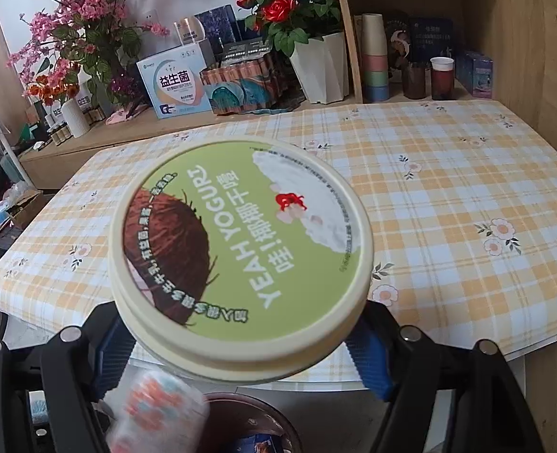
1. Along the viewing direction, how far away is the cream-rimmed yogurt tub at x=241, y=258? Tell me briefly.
From the lens, the cream-rimmed yogurt tub at x=241, y=258 is about 7.8 centimeters away.
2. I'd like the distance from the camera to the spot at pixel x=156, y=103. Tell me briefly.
The camera sees the spot at pixel x=156, y=103 at a depth of 93.0 centimeters.
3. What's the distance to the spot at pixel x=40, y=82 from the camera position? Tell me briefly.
Looking through the camera, the spot at pixel x=40, y=82 is about 94.0 centimeters away.
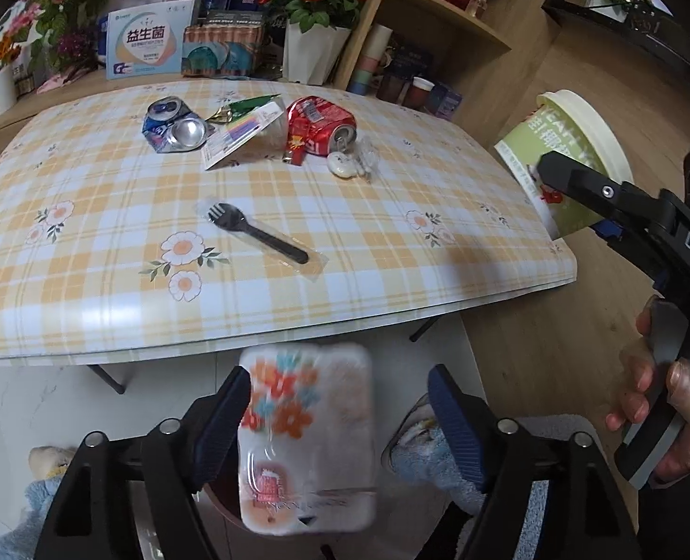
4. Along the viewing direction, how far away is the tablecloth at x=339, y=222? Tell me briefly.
From the lens, the tablecloth at x=339, y=222 is about 29.6 centimeters away.
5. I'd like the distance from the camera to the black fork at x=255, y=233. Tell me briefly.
The camera sees the black fork at x=255, y=233 at a depth of 24.7 centimeters.
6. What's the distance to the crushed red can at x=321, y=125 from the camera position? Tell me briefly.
Looking through the camera, the crushed red can at x=321, y=125 is about 34.9 centimeters away.
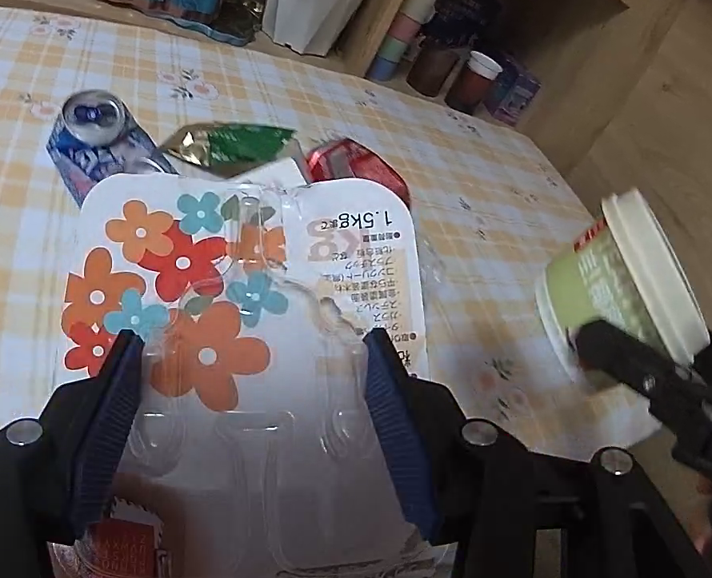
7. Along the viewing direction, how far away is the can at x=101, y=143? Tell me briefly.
From the lens, the can at x=101, y=143 is about 32.4 centimeters away.
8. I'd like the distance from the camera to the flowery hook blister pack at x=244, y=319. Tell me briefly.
The camera sees the flowery hook blister pack at x=244, y=319 at a depth of 13.7 centimeters.
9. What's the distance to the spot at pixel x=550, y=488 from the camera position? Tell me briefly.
Looking through the camera, the spot at pixel x=550, y=488 is about 7.7 centimeters away.
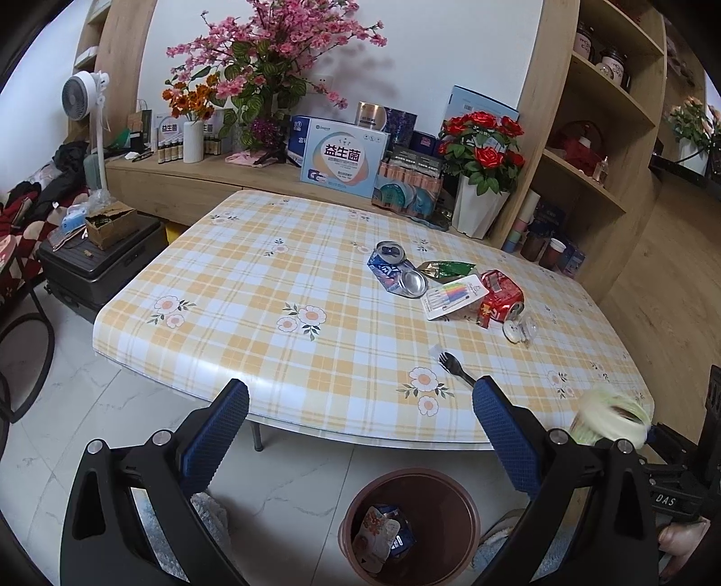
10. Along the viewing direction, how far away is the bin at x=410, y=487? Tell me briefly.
From the lens, the bin at x=410, y=487 is about 48.6 centimeters away.
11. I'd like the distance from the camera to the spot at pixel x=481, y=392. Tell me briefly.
The camera sees the spot at pixel x=481, y=392 at a depth of 10.0 centimeters.
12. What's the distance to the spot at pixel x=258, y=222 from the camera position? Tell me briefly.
Looking through the camera, the spot at pixel x=258, y=222 is about 55.7 centimeters away.
